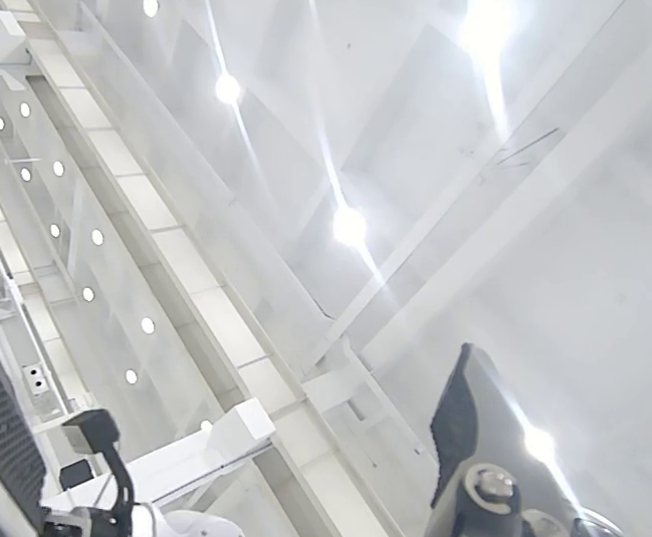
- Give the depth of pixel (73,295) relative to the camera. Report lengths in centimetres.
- Depth: 646.8 cm.
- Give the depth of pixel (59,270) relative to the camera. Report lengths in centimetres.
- Depth: 650.4 cm.
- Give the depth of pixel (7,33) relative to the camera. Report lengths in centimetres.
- Depth: 533.9 cm.
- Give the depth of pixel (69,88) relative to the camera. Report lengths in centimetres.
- Depth: 542.4 cm.
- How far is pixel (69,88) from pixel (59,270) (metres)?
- I'd say 2.563 m.
